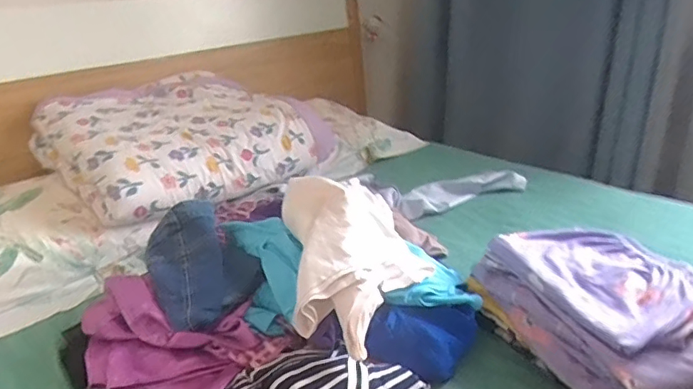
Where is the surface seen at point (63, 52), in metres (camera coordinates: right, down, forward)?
(-0.766, -0.385, 1.475)

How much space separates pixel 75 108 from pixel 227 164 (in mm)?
366

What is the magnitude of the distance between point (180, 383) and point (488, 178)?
0.88 meters

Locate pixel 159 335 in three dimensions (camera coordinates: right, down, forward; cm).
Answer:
(-25.9, 19.5, 75.2)

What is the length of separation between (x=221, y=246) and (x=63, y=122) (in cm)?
55.0

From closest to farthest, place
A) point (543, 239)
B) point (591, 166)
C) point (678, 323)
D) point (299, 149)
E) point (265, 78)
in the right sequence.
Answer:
point (678, 323) → point (543, 239) → point (299, 149) → point (265, 78) → point (591, 166)

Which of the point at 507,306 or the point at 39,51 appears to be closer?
the point at 507,306

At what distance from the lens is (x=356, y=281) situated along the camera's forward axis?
681mm

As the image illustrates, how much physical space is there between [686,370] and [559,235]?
0.29 metres

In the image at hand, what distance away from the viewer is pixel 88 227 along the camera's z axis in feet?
3.40

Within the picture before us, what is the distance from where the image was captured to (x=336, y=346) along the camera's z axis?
0.72m

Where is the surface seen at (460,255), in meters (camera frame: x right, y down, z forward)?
(0.233, 0.124, 1.101)

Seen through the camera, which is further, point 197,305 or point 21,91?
point 21,91

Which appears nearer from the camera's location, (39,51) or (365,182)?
(365,182)

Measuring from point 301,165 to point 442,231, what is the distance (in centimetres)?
36.0

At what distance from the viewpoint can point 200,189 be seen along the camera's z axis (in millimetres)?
1104

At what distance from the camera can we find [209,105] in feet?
4.28

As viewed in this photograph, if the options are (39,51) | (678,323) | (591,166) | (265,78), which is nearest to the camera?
(678,323)

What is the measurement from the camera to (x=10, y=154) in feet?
4.05

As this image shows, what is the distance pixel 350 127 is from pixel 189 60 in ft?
1.72

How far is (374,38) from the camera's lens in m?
2.09

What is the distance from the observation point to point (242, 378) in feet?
2.19

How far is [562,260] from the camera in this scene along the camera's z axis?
2.662 feet
